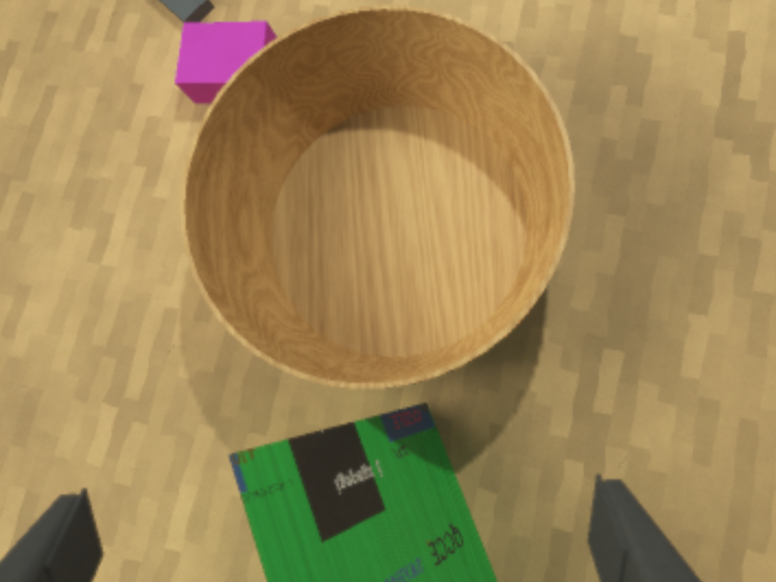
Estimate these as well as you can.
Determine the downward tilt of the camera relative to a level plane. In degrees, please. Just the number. 76
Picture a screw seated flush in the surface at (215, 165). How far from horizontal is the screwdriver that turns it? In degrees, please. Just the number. 8
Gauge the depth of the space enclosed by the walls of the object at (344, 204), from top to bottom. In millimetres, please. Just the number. 64
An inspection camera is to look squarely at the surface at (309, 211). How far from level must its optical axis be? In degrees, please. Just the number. 90
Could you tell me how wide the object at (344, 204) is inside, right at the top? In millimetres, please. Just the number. 151
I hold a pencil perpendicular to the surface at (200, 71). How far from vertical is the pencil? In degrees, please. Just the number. 2
